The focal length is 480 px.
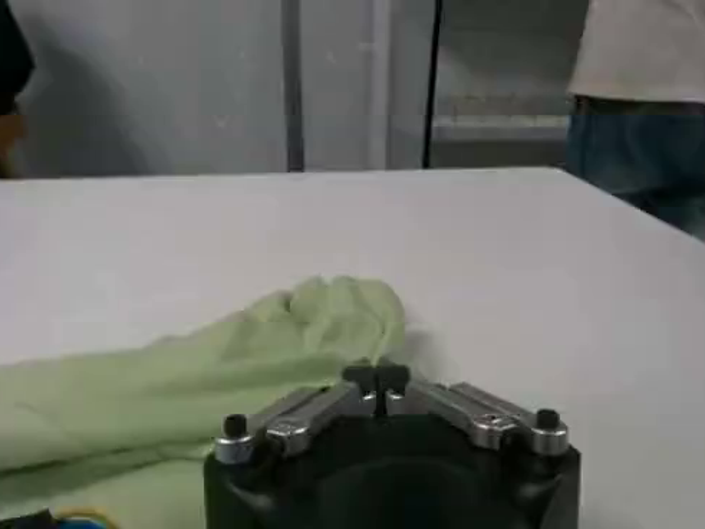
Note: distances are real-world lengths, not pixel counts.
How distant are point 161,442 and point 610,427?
8.23 inches

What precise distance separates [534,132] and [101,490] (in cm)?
129.0

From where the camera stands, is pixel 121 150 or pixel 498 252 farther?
pixel 121 150

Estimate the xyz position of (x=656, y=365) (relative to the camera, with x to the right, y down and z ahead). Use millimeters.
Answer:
(175, 58, 265)

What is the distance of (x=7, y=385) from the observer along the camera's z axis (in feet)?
0.779

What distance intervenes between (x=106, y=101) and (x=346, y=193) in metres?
1.502

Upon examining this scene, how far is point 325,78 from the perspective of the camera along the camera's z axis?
1728mm

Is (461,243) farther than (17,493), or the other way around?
(461,243)

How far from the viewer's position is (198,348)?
0.259m

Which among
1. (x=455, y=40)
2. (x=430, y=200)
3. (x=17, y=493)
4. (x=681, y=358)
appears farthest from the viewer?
(x=455, y=40)

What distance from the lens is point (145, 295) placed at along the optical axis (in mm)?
326

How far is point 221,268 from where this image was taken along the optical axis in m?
0.363

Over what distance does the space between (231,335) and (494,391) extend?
145 millimetres

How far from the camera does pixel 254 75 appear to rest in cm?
169.9

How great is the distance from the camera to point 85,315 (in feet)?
0.993

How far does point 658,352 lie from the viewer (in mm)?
276

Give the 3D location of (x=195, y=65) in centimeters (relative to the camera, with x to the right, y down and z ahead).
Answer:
(-53.9, -68.4, 165.9)
